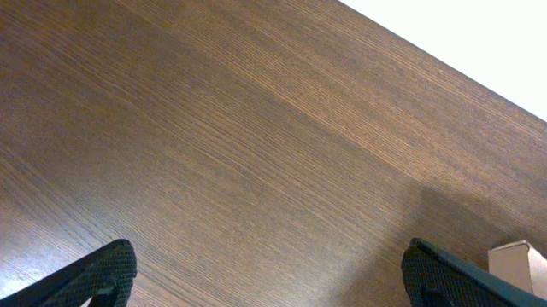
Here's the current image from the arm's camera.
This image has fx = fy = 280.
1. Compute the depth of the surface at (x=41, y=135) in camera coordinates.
338 millimeters
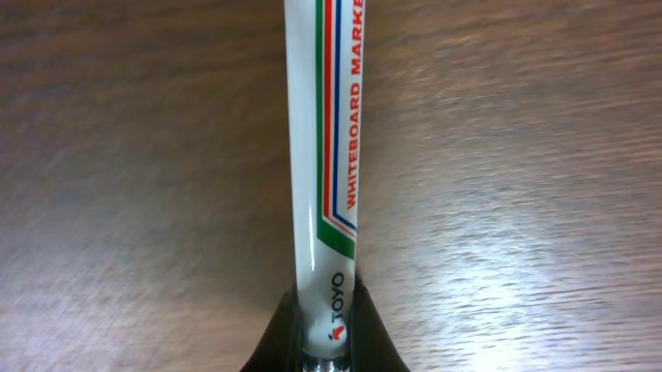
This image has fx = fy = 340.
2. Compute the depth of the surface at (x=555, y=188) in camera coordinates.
88 millimeters
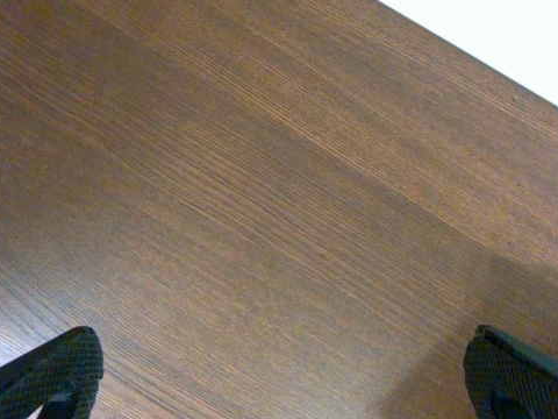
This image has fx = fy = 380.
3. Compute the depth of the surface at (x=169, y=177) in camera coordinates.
347 millimeters
